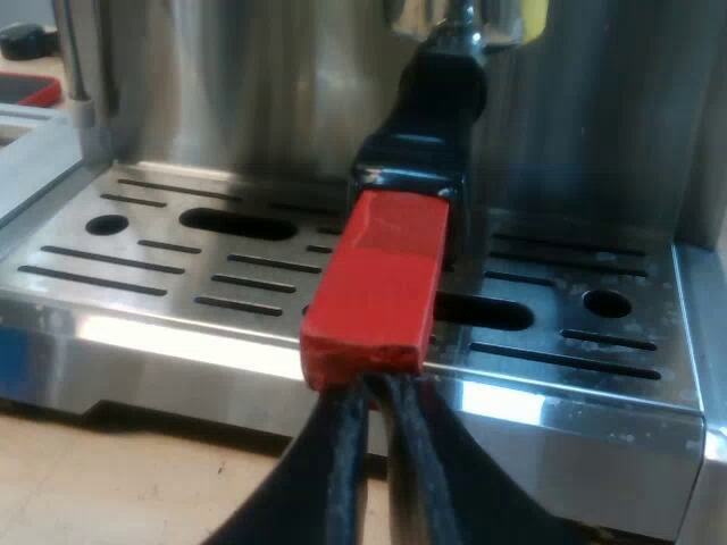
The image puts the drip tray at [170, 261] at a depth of 11.5 inches.
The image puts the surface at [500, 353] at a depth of 10.0 inches.
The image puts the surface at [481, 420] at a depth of 9.1 inches.
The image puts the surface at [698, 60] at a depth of 11.1 inches.
